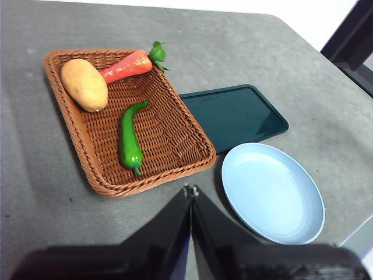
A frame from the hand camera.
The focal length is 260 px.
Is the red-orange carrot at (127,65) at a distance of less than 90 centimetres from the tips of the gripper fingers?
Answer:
yes
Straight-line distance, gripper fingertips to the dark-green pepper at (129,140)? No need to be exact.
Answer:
~29 centimetres
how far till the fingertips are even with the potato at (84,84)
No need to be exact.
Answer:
~30 centimetres
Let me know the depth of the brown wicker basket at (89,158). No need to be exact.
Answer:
~34 centimetres
